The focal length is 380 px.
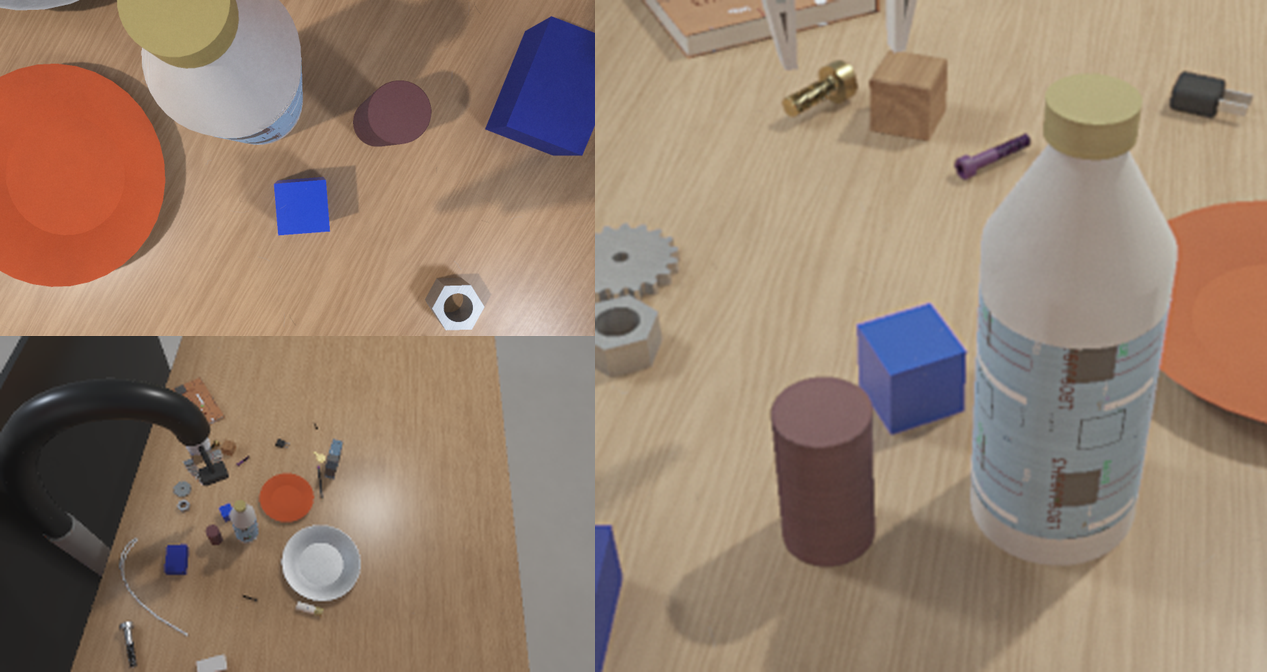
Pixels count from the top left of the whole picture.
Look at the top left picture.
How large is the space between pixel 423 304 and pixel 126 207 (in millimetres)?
234

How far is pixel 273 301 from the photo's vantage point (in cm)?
29.0

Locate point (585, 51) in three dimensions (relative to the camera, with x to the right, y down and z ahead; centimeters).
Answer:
(19.0, -7.7, 25.0)

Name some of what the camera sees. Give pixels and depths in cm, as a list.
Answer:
- nut (464, 312): 27.9 cm
- bottle (229, 82): 13.0 cm
- cube (302, 206): 25.3 cm
- block (549, 90): 25.1 cm
- cylinder (393, 115): 21.8 cm
- plate (74, 175): 28.6 cm

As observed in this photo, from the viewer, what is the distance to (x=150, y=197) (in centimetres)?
27.5

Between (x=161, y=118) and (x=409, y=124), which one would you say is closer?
(x=409, y=124)

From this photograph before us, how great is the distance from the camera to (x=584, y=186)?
28.3cm

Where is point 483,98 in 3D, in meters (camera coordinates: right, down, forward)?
(0.138, -0.052, 0.282)

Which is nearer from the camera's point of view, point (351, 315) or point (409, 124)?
point (409, 124)

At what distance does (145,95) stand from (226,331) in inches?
7.54

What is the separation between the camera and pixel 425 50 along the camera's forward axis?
0.282 metres

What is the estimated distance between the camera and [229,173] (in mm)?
288

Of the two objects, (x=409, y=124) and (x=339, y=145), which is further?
(x=339, y=145)

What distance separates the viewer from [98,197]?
286 mm

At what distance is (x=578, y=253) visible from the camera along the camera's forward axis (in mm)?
284

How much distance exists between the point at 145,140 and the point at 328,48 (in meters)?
0.150

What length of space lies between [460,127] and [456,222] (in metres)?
0.071

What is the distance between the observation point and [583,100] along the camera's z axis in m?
0.251
